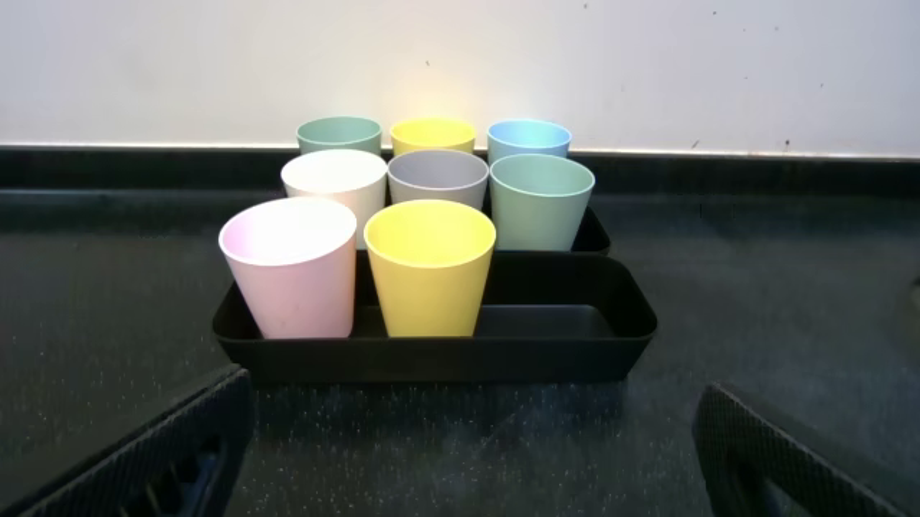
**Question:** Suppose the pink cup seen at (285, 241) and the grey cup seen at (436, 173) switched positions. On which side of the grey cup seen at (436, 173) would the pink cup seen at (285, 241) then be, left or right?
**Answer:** right

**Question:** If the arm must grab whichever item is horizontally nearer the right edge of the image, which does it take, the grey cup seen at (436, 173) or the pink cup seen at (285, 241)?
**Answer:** the grey cup

